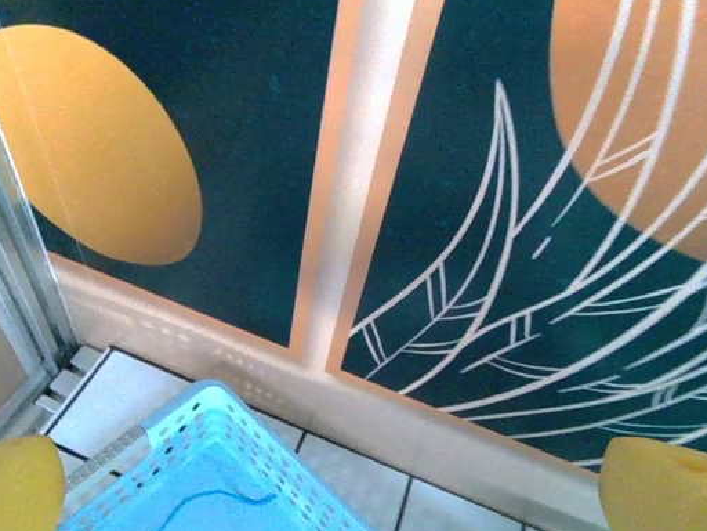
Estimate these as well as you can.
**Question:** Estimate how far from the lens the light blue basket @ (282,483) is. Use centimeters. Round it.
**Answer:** Approximately 42 cm

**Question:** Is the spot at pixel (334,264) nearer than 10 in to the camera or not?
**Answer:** No

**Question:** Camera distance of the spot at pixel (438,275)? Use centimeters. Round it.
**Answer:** Approximately 31 cm

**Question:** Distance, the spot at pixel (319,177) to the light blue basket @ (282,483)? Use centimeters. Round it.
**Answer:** Approximately 25 cm

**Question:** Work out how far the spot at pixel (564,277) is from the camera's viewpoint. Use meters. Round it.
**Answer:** Approximately 0.28 m

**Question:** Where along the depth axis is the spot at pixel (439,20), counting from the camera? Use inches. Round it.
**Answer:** Approximately 8 in

